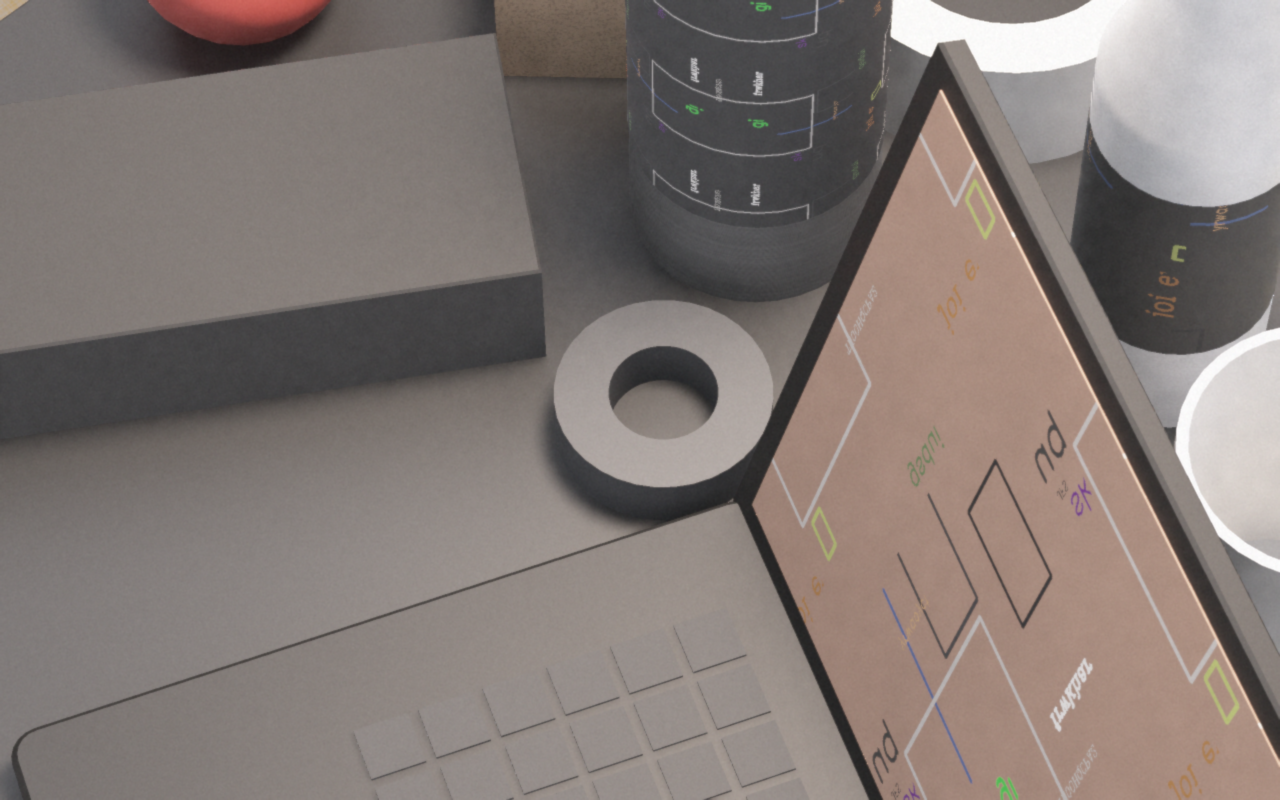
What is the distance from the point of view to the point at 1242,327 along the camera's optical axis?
3.898ft

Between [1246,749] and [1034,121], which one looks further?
[1034,121]

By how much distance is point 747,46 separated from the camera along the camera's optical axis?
1.139m

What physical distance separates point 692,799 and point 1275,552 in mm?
187

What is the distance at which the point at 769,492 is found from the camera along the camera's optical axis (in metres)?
1.175

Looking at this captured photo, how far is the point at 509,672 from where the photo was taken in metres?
1.170

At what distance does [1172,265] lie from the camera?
45.33 inches

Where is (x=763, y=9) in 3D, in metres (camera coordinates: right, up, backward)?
(0.033, 0.105, -1.124)

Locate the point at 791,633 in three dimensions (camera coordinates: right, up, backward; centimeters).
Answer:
(4.3, -6.6, -117.5)

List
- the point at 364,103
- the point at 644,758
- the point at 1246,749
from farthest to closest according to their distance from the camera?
1. the point at 364,103
2. the point at 644,758
3. the point at 1246,749

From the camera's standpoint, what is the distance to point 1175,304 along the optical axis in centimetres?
116.7

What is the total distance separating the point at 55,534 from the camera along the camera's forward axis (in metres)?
1.208

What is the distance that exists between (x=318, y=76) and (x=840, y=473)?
0.708 feet

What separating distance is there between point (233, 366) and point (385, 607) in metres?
0.085

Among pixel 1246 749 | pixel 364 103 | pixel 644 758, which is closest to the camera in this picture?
pixel 1246 749

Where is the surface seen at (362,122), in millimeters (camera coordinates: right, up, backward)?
(-82, 82, -1226)

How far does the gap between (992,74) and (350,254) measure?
0.198 metres

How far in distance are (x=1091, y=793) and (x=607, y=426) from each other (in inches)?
9.07

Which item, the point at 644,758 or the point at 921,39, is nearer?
the point at 644,758

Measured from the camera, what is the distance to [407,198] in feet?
3.977

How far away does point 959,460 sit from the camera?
3.497ft

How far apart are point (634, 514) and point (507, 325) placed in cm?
6.7
